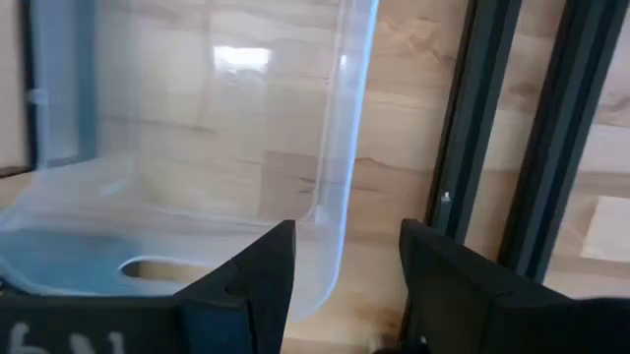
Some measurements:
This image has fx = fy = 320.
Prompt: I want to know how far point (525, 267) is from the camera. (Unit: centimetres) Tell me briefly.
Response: The depth of point (525, 267) is 19.8 centimetres.

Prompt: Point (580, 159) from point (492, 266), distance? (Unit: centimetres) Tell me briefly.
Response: The distance from point (580, 159) to point (492, 266) is 16.7 centimetres.

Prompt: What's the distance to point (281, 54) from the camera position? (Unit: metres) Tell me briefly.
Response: From the lens, point (281, 54) is about 0.182 metres away.

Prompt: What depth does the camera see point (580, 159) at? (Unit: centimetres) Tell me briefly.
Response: From where the picture was taken, point (580, 159) is about 18.5 centimetres away.

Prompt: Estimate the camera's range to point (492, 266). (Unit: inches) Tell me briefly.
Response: Along the camera's viewing axis, point (492, 266) is 2.7 inches out.

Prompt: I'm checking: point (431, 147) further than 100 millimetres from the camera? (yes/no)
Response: yes

